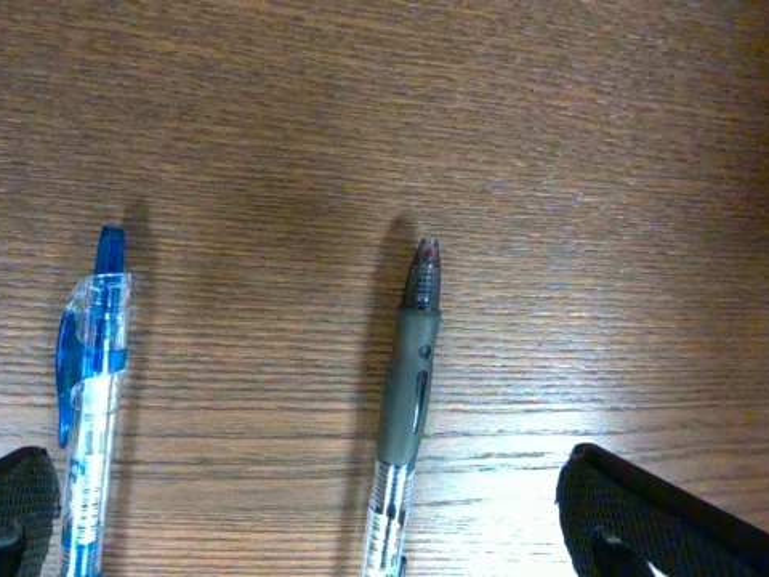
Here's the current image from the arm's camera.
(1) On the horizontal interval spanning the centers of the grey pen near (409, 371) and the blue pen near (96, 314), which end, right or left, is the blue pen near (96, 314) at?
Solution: left
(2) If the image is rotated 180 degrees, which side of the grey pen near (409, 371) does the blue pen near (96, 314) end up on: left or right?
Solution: right
